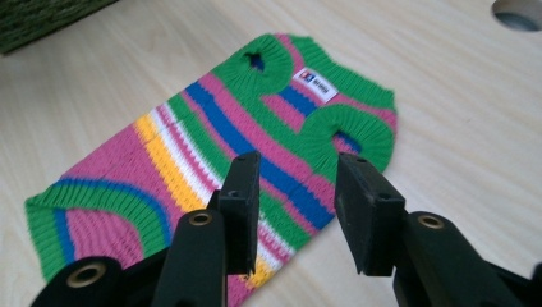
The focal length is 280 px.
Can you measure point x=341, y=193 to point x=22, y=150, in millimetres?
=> 282 millimetres
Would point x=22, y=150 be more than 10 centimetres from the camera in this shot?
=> yep
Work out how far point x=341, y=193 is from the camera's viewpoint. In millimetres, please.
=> 101 millimetres
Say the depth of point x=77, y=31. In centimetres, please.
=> 30.8 centimetres
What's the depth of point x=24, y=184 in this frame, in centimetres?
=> 22.5 centimetres
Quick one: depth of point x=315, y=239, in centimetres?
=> 17.9 centimetres
